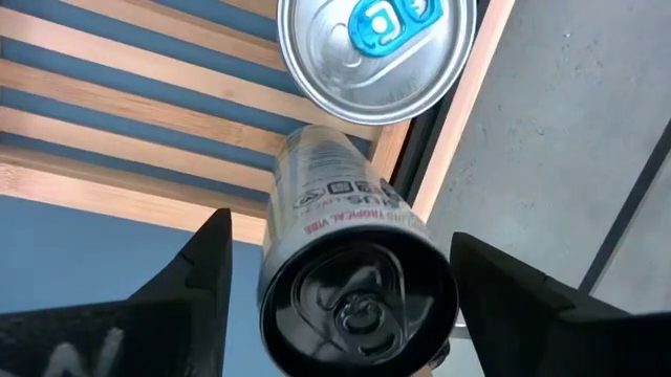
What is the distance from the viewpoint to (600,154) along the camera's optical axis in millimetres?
1158

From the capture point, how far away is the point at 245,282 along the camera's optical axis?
0.249m

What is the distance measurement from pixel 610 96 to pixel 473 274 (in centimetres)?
136.0

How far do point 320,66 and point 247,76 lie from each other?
0.135 metres

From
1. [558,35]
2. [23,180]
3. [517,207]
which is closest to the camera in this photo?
[23,180]

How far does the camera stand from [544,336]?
6.6cm

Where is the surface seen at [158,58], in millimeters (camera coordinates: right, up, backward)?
(-101, 74, -190)

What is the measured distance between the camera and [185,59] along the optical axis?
19.4 cm

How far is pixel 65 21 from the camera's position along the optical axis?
17.9cm

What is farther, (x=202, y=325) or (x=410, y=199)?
(x=410, y=199)

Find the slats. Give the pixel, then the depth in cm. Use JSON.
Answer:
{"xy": [127, 95], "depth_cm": 19.3}

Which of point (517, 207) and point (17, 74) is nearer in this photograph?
point (17, 74)

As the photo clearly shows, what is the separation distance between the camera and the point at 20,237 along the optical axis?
0.221 metres

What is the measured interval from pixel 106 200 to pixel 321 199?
0.160m

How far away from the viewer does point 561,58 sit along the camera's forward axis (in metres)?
1.029

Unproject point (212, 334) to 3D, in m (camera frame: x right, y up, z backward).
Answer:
(-0.027, -0.031, -0.073)

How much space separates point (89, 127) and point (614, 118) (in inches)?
56.39

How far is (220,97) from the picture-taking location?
0.661 ft
